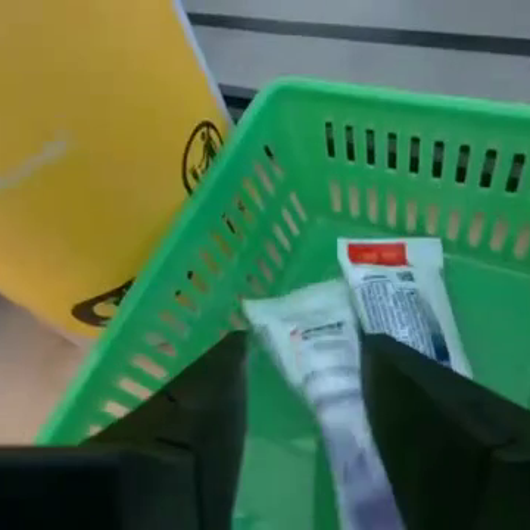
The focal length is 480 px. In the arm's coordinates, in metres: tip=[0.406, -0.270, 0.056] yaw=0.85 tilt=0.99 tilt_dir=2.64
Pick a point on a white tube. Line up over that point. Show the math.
White tube: pixel (321, 374)
Where the gripper would land: (320, 378)
Gap right in the picture ≈ 0.000 m
Gap up in the picture ≈ 0.001 m
Picture right, in the arm's axes = (cos(yaw), sin(yaw)) = (cos(0.85), sin(0.85)) = (0.660, 0.751)
Picture up, in the arm's axes = (-sin(yaw), cos(yaw)) = (-0.751, 0.660)
Move = gap right × picture right + gap up × picture up = 0.000 × (0.660, 0.751) + 0.001 × (-0.751, 0.660) = (-0.001, 0.001) m
New position = tip + move = (0.406, -0.270) + (-0.001, 0.001) = (0.405, -0.269) m
Length of the move = √((-0.001)² + 0.001²) = 0.001 m
Lined up before the move (within 0.02 m)? 0.001 < 0.02, so yes
